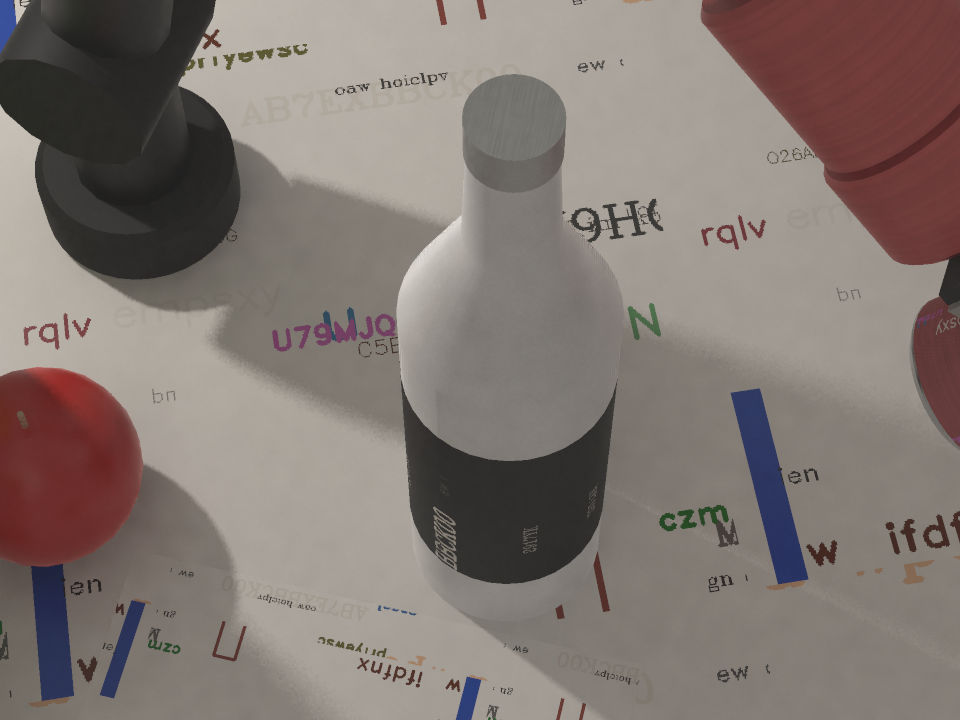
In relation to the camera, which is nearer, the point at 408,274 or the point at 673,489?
the point at 408,274

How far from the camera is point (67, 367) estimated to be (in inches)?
37.01

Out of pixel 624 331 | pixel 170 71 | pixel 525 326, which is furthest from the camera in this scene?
pixel 624 331

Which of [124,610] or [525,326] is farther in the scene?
[124,610]

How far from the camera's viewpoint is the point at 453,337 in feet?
2.328

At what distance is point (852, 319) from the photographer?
37.41 inches

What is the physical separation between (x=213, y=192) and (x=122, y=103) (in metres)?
0.106

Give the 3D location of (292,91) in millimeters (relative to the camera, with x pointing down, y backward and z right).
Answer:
(-122, -1006, -85)

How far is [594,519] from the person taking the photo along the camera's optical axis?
845 mm

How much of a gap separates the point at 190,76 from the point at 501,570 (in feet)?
0.998

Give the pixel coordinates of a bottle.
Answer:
(509, 371)

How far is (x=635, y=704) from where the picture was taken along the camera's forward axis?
0.870 m

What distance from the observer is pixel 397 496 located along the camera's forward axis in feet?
2.991

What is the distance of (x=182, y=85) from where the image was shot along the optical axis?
1.008 m

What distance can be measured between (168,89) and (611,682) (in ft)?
0.953

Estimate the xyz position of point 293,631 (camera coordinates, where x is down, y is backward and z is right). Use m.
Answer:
(0.108, -0.884, -0.074)

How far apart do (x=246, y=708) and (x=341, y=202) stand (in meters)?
0.235

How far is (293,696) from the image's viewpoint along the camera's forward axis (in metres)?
0.871
